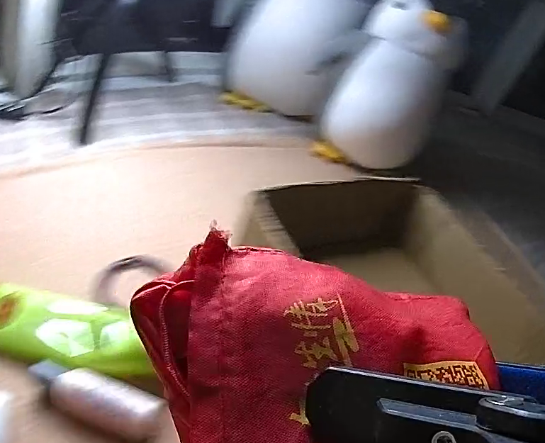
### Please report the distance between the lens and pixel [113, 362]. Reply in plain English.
It's about 24.3 cm away.

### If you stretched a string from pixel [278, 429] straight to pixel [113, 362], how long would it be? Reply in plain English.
Close to 18.5 cm.

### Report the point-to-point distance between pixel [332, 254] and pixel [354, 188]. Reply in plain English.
6.6 cm or so.

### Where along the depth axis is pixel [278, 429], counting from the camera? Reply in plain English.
Somewhere near 9.1 cm.

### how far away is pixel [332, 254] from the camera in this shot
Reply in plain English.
39.9 cm.

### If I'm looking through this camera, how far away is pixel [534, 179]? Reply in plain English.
Roughly 80.8 cm.

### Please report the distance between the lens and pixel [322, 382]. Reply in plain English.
That's 9.2 cm.

